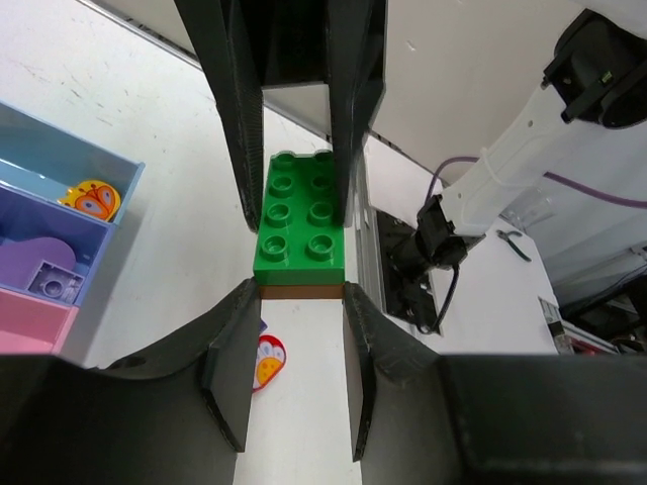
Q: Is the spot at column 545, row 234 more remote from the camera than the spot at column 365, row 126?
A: Yes
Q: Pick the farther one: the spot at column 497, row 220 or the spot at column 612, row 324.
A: The spot at column 612, row 324
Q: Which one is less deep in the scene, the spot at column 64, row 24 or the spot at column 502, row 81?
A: The spot at column 64, row 24
